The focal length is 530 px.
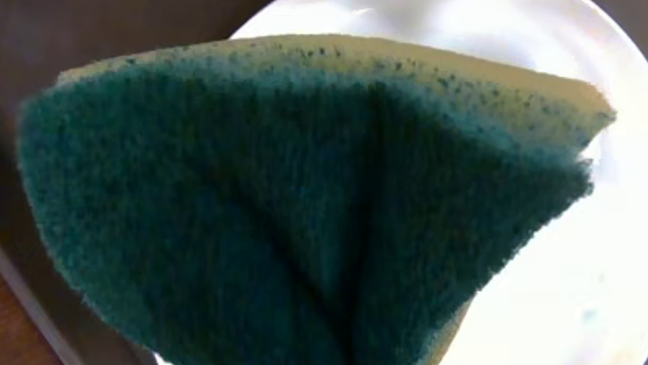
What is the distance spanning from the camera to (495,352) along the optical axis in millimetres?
200

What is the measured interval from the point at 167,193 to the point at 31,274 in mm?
126

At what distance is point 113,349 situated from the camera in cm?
17.8

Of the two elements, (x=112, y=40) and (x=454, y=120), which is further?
(x=112, y=40)

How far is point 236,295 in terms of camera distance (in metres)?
0.072

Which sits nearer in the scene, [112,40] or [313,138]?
[313,138]

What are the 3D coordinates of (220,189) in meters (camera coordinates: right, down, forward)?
(-0.014, 0.001, 0.071)

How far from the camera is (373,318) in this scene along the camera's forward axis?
0.072 meters

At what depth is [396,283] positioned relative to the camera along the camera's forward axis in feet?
0.231

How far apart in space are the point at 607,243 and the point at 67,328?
198mm

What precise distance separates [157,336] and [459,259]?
1.71 inches

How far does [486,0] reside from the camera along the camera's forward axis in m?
0.180

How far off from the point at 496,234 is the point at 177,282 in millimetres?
43

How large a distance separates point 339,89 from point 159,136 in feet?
0.078

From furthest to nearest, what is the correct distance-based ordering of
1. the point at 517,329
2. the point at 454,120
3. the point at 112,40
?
the point at 517,329 > the point at 112,40 > the point at 454,120

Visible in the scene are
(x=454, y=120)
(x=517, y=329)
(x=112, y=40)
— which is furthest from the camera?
(x=517, y=329)

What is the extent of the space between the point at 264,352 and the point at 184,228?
0.066ft

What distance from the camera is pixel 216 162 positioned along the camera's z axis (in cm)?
7.1

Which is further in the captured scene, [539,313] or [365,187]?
[539,313]

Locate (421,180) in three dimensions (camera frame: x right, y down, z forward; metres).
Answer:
(0.013, 0.000, 0.068)

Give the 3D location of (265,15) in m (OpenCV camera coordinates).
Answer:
(-0.018, -0.051, 0.168)

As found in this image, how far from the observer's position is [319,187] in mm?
70

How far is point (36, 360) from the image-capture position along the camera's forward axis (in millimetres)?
174
